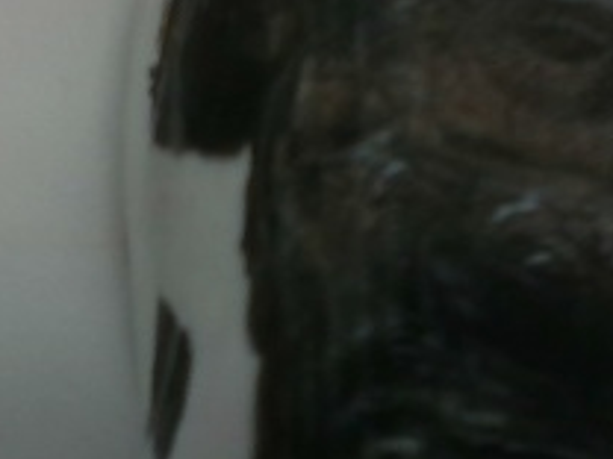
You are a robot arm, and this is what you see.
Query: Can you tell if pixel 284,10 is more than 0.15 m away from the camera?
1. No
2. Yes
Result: 1. No
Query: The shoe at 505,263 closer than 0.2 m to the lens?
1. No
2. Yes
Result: 2. Yes
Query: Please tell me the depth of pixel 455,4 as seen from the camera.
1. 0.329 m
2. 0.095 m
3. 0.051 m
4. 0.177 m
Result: 2. 0.095 m
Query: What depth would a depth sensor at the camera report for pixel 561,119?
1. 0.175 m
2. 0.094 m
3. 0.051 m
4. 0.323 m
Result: 2. 0.094 m
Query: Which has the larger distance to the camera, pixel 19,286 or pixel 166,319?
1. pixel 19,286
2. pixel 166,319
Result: 1. pixel 19,286
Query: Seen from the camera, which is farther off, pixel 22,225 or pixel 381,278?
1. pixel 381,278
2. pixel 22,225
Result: 2. pixel 22,225
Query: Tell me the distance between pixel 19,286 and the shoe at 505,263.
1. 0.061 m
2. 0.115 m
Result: 1. 0.061 m
